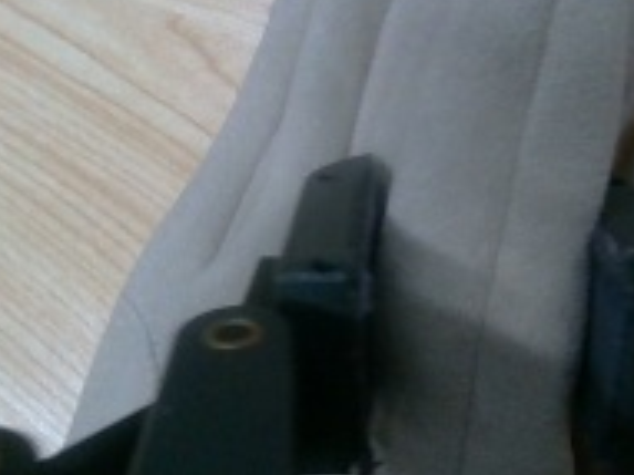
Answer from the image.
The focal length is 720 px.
If I drew a straight line from the spot at pixel (61, 436) to the spot at pixel (104, 28), how long would it be? Report lengths in inches.
3.4
Estimate the real-world distance between the spot at pixel (615, 390) and the spot at pixel (516, 310). Report lengths in inches.
0.5
Guess how far the spot at pixel (104, 28) is from the lens. Report lengths in inches.
6.5
How far from the spot at pixel (476, 310) is the spot at pixel (572, 317)? Report lengths in inches.
0.4
From the viewpoint of this shot, is the spot at pixel (476, 310) under 8 inches away? Answer yes or no.
yes
Camera distance of the spot at pixel (572, 317)? Report lengths in inches.
3.2
